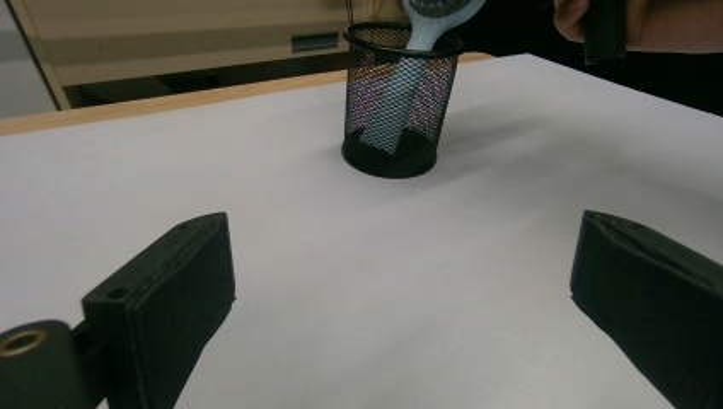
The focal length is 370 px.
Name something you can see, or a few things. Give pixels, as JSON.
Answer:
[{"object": "black mesh cup", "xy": [396, 103]}]

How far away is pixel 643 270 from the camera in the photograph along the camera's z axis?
0.234ft

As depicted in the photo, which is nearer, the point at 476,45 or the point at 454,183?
the point at 454,183

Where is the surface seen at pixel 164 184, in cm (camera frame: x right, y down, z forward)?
(-14.5, -1.4, 27.2)

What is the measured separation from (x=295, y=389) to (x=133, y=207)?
17.4 cm

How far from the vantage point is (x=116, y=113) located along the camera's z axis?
402 mm

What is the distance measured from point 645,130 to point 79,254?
0.524 m

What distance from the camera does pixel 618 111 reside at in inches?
17.51

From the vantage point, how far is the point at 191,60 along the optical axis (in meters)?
1.301

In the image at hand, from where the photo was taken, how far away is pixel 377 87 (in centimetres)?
26.0

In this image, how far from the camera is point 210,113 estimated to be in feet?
1.223

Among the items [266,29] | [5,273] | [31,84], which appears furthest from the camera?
[266,29]

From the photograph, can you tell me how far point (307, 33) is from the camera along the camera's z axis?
144.7cm

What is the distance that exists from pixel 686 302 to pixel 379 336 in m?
0.136

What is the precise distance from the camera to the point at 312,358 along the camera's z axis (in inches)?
6.74

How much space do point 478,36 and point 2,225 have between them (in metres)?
1.241

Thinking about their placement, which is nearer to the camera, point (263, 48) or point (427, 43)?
point (427, 43)

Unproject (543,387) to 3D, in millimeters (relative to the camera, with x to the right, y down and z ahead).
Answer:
(82, 83, 166)
